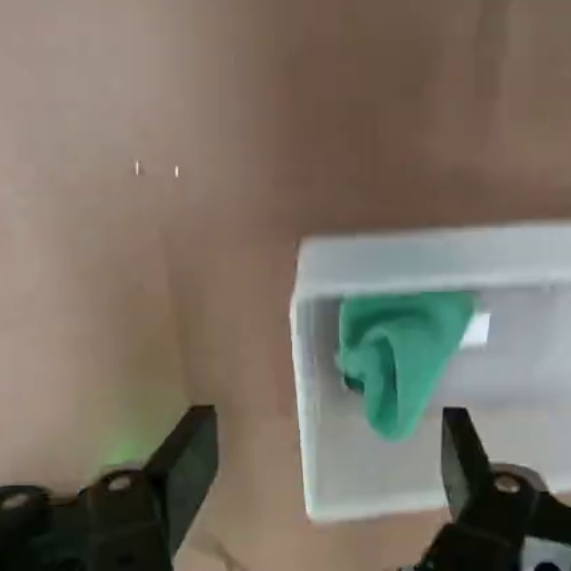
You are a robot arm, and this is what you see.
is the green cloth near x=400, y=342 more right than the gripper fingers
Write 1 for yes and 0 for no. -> 1
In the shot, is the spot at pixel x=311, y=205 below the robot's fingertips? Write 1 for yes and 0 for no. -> 0
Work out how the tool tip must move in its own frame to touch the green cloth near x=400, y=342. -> 3.8 cm to the right / 5.6 cm down / 27.4 cm forward
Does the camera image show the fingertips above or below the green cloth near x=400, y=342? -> below
